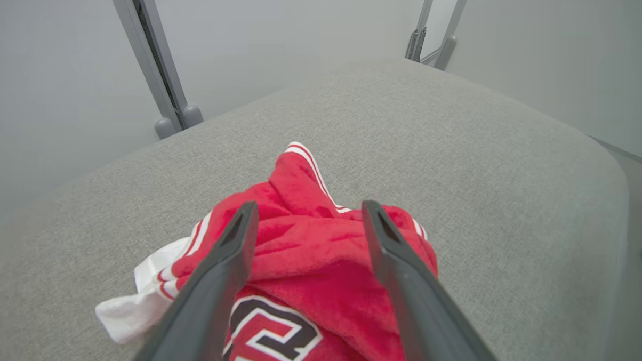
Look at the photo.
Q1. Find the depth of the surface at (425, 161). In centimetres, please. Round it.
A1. 31 centimetres

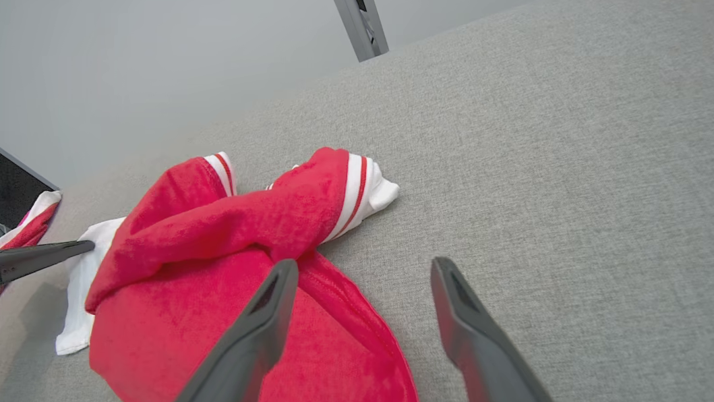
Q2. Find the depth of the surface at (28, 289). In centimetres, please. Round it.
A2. 36 centimetres

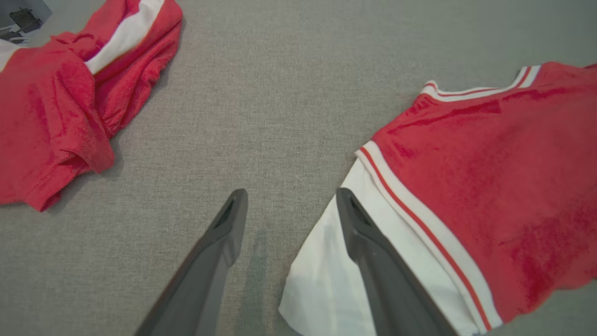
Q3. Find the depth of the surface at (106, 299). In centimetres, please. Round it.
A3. 14 centimetres

